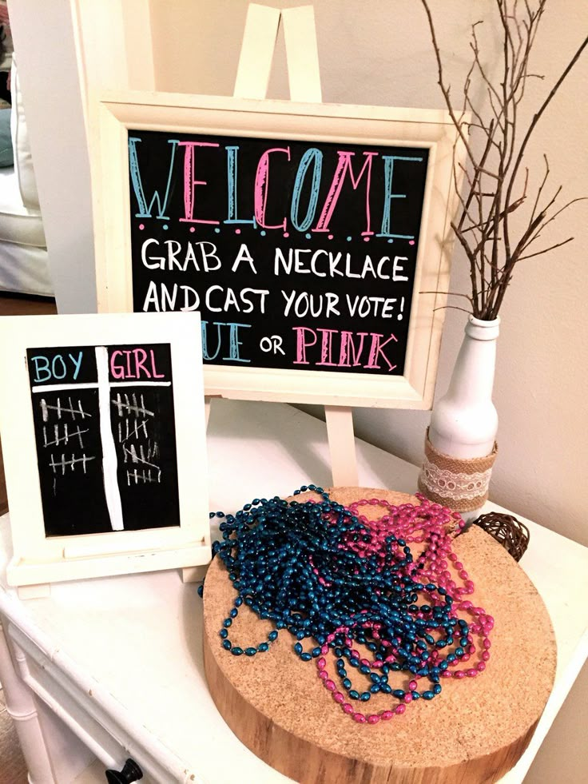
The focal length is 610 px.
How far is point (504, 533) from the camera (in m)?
0.767
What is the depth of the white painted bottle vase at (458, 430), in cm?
74.9
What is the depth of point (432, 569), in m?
0.669
